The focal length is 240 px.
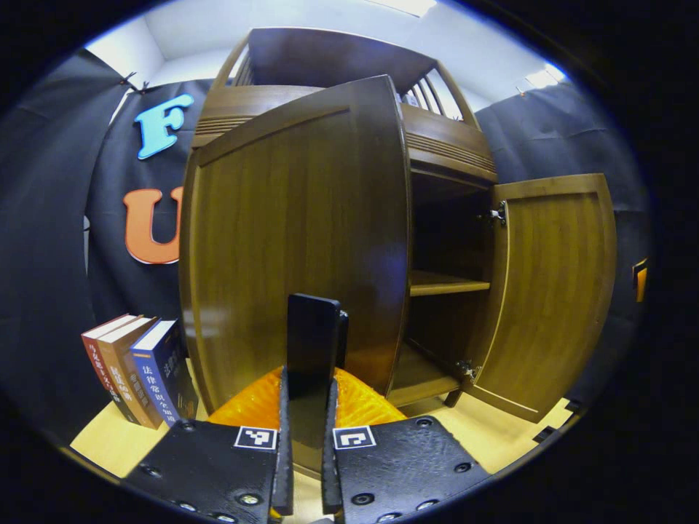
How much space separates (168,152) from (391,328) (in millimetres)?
882

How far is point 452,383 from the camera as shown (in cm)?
43.7

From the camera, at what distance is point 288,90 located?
26.2 centimetres

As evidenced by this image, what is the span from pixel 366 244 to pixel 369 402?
9.9 centimetres

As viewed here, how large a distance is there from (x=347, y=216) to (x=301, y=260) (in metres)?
0.05

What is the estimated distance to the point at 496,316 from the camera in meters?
0.37

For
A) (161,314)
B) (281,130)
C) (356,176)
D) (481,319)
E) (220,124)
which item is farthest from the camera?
(161,314)

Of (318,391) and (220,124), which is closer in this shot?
(318,391)

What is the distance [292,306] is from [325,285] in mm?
45

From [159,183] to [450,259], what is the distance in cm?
90.3

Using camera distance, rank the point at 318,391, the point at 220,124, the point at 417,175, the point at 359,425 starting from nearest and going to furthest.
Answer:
the point at 359,425
the point at 318,391
the point at 220,124
the point at 417,175

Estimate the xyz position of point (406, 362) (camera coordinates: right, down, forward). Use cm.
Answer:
(16.6, 30.6, 56.9)

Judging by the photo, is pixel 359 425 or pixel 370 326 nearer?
pixel 359 425

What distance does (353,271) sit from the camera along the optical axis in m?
0.15

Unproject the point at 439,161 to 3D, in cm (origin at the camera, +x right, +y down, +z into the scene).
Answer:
(15.5, -18.5, 33.3)

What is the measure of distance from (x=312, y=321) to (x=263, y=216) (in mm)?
117

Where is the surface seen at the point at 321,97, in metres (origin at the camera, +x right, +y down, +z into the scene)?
(-0.015, -0.151, 0.143)

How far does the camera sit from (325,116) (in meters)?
0.14

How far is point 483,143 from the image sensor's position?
0.38 m

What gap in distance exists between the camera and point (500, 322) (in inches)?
14.31

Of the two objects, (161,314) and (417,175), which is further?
(161,314)

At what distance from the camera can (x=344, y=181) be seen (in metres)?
0.14

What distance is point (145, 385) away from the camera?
0.669ft
